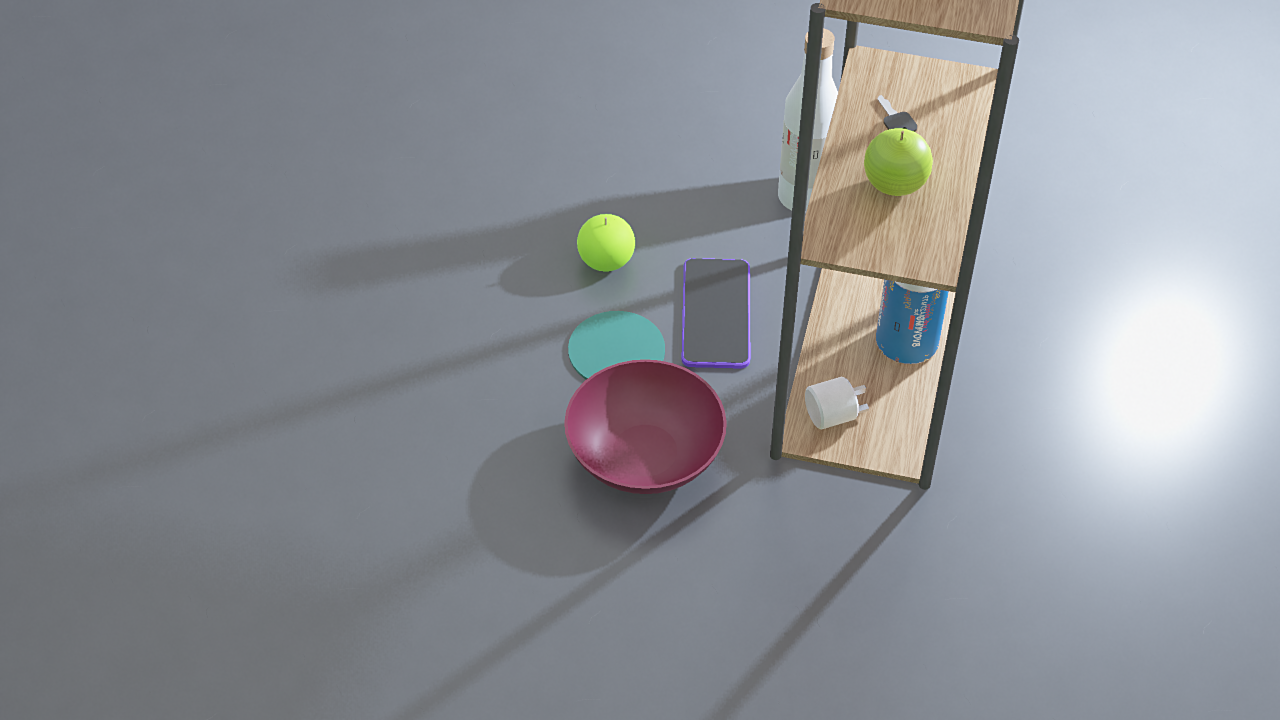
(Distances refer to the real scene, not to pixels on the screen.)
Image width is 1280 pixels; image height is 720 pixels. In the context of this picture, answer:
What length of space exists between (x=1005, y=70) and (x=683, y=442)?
60.5 centimetres

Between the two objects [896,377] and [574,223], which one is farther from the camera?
[574,223]

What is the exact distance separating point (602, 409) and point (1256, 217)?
0.775 m

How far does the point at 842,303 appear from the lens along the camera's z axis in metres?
2.130

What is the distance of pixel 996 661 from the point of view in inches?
73.37

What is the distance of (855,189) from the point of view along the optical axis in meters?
1.835

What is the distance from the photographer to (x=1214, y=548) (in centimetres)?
194.4

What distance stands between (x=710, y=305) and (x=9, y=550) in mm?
750

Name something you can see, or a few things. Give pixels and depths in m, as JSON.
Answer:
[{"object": "charger", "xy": [833, 402], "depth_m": 1.996}, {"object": "phone", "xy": [716, 313], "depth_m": 2.120}]

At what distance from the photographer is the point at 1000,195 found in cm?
224.1

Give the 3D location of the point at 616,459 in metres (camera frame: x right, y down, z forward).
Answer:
(-0.023, 0.099, 2.004)

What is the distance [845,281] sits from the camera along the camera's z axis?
7.051ft

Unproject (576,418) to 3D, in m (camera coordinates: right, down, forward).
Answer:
(-0.063, 0.058, 1.999)

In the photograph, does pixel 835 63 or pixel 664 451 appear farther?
pixel 835 63

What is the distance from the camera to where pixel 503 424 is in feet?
6.680

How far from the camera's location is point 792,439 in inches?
79.35

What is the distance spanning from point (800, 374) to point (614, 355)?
194 millimetres
